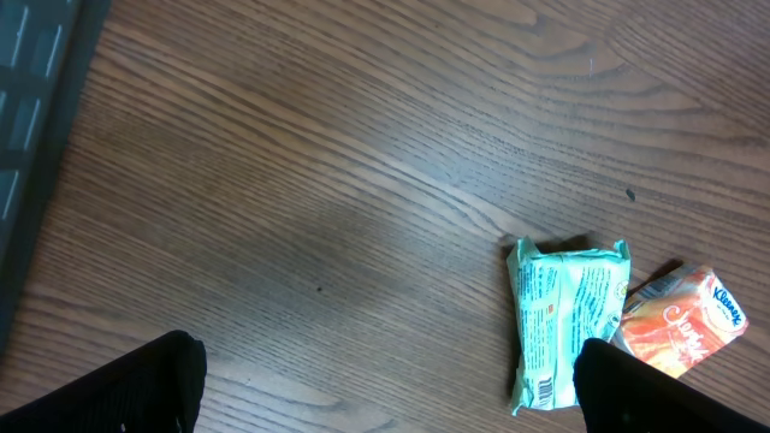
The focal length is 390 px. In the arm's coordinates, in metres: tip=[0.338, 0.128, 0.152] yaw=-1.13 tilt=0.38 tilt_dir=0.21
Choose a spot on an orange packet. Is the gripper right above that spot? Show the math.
Orange packet: at (682, 319)
Where the gripper would land: (362, 248)
Gap right in the picture ≈ 0.204 m
Gap up in the picture ≈ -0.043 m
Picture right, in the arm's axes = (cos(yaw), sin(yaw)) = (cos(-1.13), sin(-1.13)) = (0.427, -0.904)
Picture up, in the arm's axes = (-sin(yaw), cos(yaw)) = (0.904, 0.427)
Move = gap right × picture right + gap up × picture up = 0.204 × (0.427, -0.904) + (-0.043) × (0.904, 0.427) = (0.048, -0.203) m
Target = tip + move = (0.338, 0.128) + (0.048, -0.203) = (0.386, -0.075) m
Distance to move = √(0.048² + (-0.203)²) = 0.209 m
Lined up (within 0.02 m)? 0.209 ≥ 0.02, so no
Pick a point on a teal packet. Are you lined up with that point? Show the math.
Teal packet: at (570, 284)
Where the gripper would land: (362, 248)
Gap right in the picture ≈ 0.126 m
Gap up in the picture ≈ -0.019 m
Picture right, in the arm's axes = (cos(yaw), sin(yaw)) = (cos(-1.13), sin(-1.13)) = (0.427, -0.904)
Picture up, in the arm's axes = (-sin(yaw), cos(yaw)) = (0.904, 0.427)
Move = gap right × picture right + gap up × picture up = 0.126 × (0.427, -0.904) + (-0.019) × (0.904, 0.427) = (0.037, -0.122) m
Target = tip + move = (0.338, 0.128) + (0.037, -0.122) = (0.375, 0.006) m
Distance to move = √(0.037² + (-0.122)²) = 0.127 m
Lined up (within 0.02 m)? 0.127 ≥ 0.02, so no
